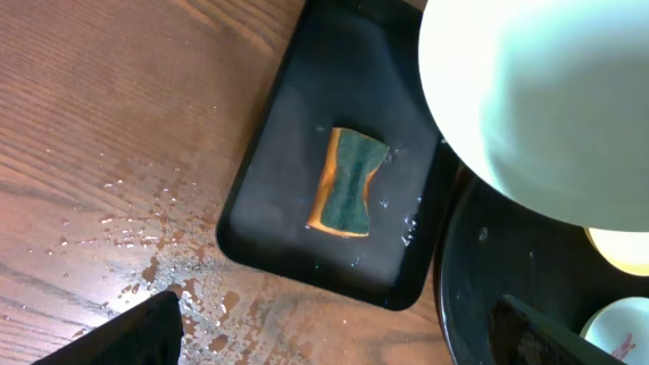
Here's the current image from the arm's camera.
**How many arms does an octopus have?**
An octopus has eight arms.

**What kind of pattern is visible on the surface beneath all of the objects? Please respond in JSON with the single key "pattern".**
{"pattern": "wood grain"}

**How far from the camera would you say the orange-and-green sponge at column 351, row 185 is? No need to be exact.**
Maybe 32 centimetres.

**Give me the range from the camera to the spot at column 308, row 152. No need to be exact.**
35 centimetres or so.

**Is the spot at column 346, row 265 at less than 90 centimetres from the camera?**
Yes

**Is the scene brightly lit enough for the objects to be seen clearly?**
Yes, clearly lit

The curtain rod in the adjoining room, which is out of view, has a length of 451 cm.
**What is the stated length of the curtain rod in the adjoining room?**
451 cm

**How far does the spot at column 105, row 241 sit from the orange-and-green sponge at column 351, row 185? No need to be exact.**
About 21 centimetres, straight-line.

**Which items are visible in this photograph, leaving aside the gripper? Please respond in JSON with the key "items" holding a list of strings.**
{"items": ["table", "black rectangular tray", "orange and green sponge", "large white plate", "dark curved-edged tray or plate", "yellow dish", "small white dish", "water droplets"]}

